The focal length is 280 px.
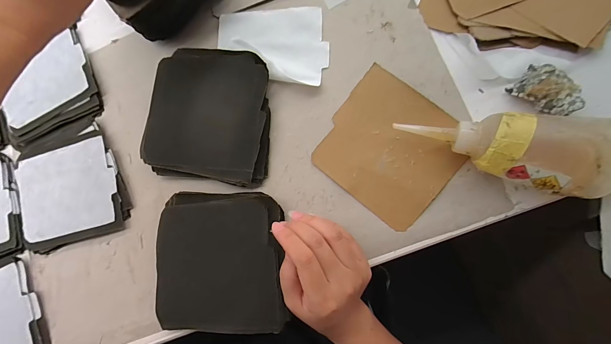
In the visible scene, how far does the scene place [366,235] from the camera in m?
0.292

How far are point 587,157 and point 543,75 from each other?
0.088 metres

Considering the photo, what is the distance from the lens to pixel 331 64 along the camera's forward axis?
0.322 meters

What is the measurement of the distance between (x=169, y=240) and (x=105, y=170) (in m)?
0.121

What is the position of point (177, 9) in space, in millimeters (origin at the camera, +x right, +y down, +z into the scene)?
(-149, -189, 329)

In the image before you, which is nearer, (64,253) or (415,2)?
(415,2)

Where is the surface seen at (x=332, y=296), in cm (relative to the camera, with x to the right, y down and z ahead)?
(2.3, 10.6, 24.0)

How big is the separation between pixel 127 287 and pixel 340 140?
29.7cm

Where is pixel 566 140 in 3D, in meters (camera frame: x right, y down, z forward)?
(0.201, -0.024, 0.219)

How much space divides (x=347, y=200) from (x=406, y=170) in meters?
0.068

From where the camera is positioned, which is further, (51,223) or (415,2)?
(51,223)

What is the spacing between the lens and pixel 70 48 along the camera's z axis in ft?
1.213

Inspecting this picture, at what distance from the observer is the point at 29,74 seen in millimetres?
378

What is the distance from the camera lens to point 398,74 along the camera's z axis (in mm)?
308

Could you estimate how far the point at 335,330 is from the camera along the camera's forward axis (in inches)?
11.03

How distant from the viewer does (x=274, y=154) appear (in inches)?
12.74

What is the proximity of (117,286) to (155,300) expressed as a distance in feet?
0.194

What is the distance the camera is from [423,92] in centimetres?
30.0

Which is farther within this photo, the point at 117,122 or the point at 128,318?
the point at 117,122

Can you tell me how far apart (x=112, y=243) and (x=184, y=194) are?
0.114 m

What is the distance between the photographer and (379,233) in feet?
0.951
